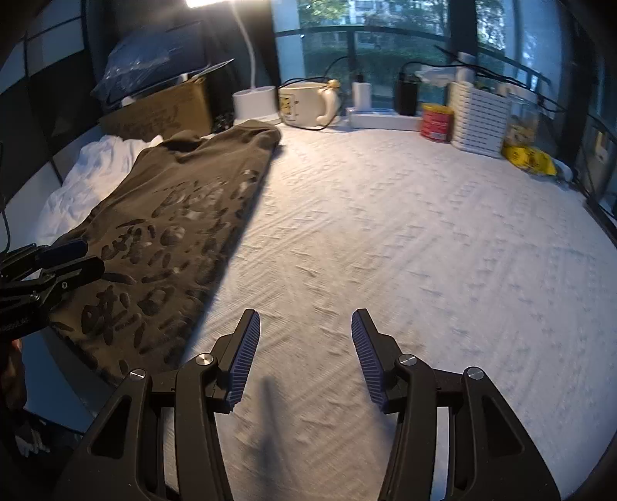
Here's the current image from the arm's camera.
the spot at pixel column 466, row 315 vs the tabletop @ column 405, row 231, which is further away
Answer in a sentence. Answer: When the spot at pixel column 466, row 315 and the tabletop @ column 405, row 231 are compared by camera distance, the farther is the tabletop @ column 405, row 231.
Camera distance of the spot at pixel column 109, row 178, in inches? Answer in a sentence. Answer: The spot at pixel column 109, row 178 lies at roughly 11.7 in from the camera.
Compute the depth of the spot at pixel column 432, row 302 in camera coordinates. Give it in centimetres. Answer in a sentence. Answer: Measured from the camera, the spot at pixel column 432, row 302 is 14.4 cm away.
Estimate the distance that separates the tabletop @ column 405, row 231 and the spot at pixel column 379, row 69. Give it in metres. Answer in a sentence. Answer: The segment joining the tabletop @ column 405, row 231 and the spot at pixel column 379, row 69 has a length of 0.431 m.
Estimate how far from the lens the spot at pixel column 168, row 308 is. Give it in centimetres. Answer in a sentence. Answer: Along the camera's viewing axis, the spot at pixel column 168, row 308 is 14.1 cm out.
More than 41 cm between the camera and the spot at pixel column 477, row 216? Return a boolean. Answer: false
